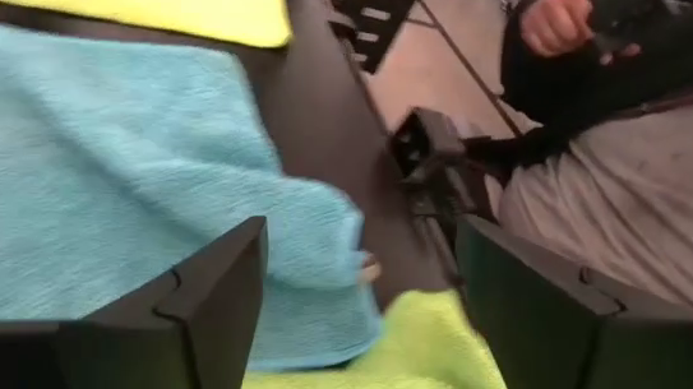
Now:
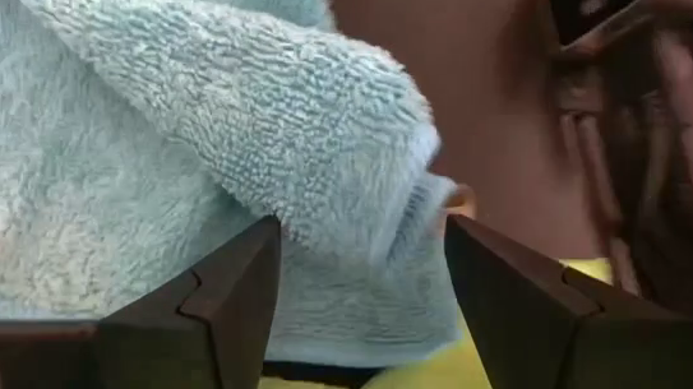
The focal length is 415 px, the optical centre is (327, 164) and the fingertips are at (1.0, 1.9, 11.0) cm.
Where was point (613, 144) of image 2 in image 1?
[445, 229]
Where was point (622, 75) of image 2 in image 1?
[438, 192]
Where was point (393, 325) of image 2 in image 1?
[343, 336]
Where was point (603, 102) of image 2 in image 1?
[435, 208]
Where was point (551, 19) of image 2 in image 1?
[397, 164]
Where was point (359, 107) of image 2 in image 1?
[316, 209]
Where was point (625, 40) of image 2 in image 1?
[435, 174]
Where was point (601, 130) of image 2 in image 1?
[440, 224]
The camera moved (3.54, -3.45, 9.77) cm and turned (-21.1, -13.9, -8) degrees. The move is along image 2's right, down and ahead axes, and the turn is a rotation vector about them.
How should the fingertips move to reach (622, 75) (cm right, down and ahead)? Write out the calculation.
Same point in image 1: (438, 192)
Lens distortion: small
Corrected for the turn = (438, 192) rotated by (21.1, 13.9, 8) degrees = (569, 55)
Disparity in x = 569 − 622 = -53 px
Pixels from centre = 569 − 327 = 242 px
Depth = (focal length × move right − pixels from centre × move ahead) ÷ disparity = (415 × 3.54 − 242 × 9.77) ÷ (-53) = (1469.1 − 2364.34) ÷ (-53) = -895.24 ÷ (-53) = 16.9 cm
Right of the camera ≈ 12.2 cm
Down from the camera ≈ -3.6 cm
From the fingertips = (right, down, depth) − fingertips = (12.2, -3.6, 16.9) − (1.0, 1.9, 11.0) = (11.2, -5.5, 5.9) cm
Would closing now pinch that exact spot? no
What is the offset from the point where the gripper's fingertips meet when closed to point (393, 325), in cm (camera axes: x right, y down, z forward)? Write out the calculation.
Same point in image 1: (343, 336)
Lens distortion: small
Corrected for the turn = (343, 336) rotated by (21.1, 13.9, 8) degrees = (429, 184)
Disparity in y = 184 − 325 = -141 px
Pixels from centre = 184 − 164 = 20 px
Depth = (focal length × move down − pixels from centre × move ahead) ÷ disparity = (415 × (-3.45) − 20 × 9.77) ÷ (-141) = (-1431.75 − 195.4) ÷ (-141) = -1627.15 ÷ (-141) = 11.5 cm
Right of the camera = (x − centre x) × depth ÷ focal length = (393 − 327) × 11.5 ÷ 415 = 1.8 cm
Down from the camera = (y − centre y) × depth ÷ focal length = (325 − 164) × 11.5 ÷ 415 = 4.5 cm
From the fingertips = (right, down, depth) − fingertips = (1.8, 4.5, 11.5) − (1.0, 1.9, 11.0) = (0.8, 2.6, 0.5) cm
Would closing now pinch that exact spot? no
